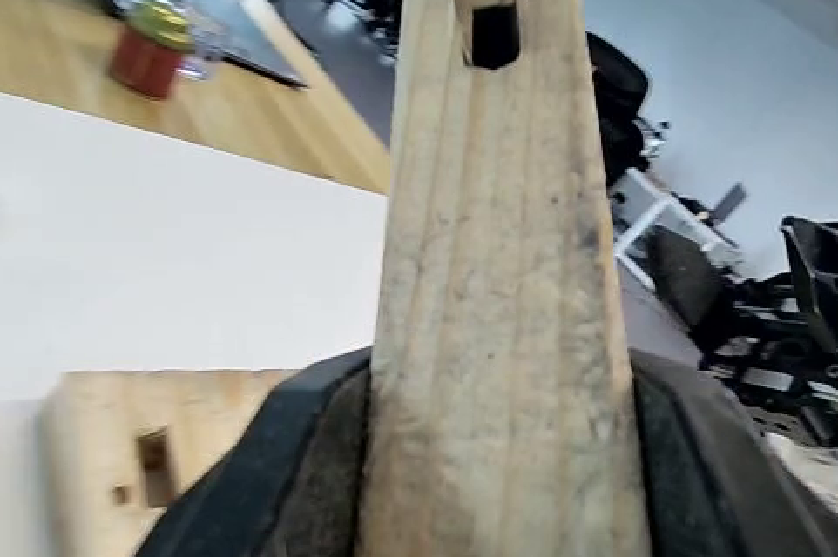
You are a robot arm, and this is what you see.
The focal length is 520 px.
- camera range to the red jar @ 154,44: 45.8 centimetres
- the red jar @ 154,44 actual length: 8.0 centimetres
